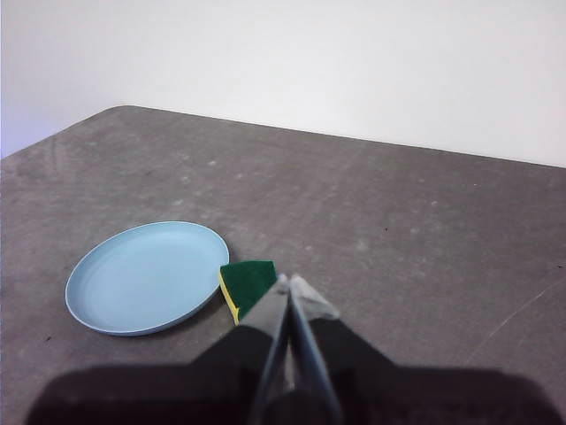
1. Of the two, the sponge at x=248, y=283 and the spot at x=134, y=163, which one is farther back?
The spot at x=134, y=163.
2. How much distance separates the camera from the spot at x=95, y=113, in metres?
About 1.078 m.
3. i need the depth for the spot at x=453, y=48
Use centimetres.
About 67.6 cm.
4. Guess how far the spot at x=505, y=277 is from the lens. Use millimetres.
About 500 mm.
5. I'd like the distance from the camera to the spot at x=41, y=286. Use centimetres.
About 52.2 cm.
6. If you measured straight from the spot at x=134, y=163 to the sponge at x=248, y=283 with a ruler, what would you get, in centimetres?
About 45.7 cm.
